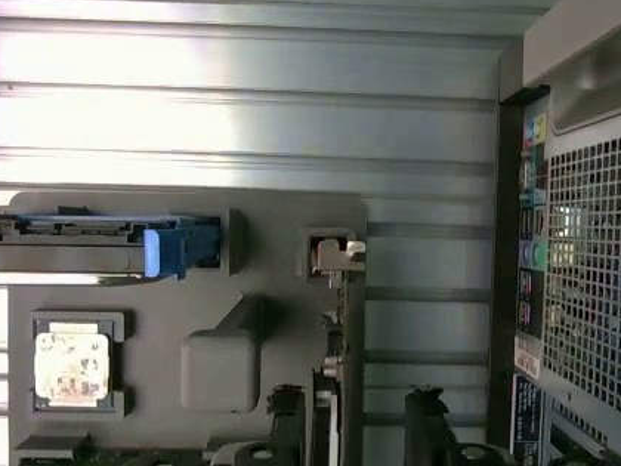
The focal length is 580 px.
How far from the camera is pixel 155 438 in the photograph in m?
0.36

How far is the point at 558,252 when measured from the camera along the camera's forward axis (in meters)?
0.29

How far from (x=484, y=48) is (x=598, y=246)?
159 mm

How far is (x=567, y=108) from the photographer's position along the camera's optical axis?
0.29m

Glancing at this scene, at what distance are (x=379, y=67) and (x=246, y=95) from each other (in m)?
0.08

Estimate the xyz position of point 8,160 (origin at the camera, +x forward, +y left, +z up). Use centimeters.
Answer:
(36.5, 18.8, 4.5)

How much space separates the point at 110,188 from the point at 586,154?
0.890 ft

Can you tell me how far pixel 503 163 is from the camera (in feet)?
1.13

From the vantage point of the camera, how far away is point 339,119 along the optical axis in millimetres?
361

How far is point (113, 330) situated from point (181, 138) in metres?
0.12

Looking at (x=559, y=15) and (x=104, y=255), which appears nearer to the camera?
(x=104, y=255)

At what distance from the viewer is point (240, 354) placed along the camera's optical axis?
21.8 centimetres

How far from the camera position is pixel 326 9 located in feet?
1.18

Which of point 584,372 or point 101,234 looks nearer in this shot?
point 101,234

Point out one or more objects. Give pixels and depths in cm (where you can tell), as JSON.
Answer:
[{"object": "grey fixture tray", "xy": [221, 318]}, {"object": "open computer case", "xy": [592, 246], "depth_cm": 25.6}]

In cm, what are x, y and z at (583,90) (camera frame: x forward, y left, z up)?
(27.6, -13.1, 6.8)

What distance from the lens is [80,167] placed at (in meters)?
0.36

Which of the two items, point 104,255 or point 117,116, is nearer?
point 104,255
